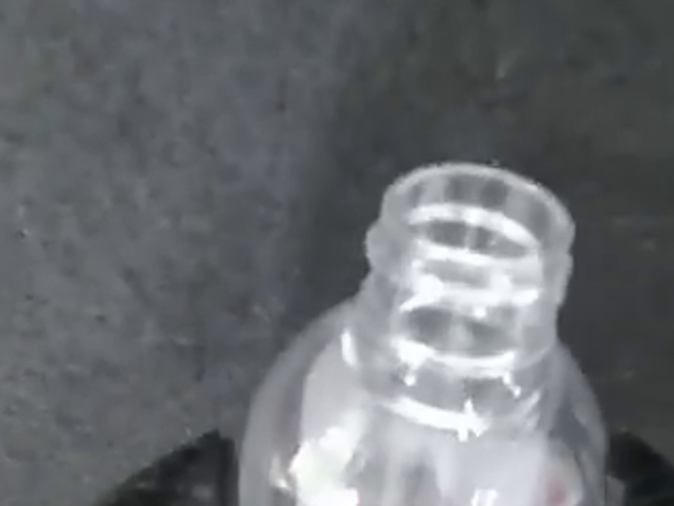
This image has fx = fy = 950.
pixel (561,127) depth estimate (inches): 4.2
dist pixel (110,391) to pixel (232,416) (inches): 0.7
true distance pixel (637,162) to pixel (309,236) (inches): 1.5
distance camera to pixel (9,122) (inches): 4.6
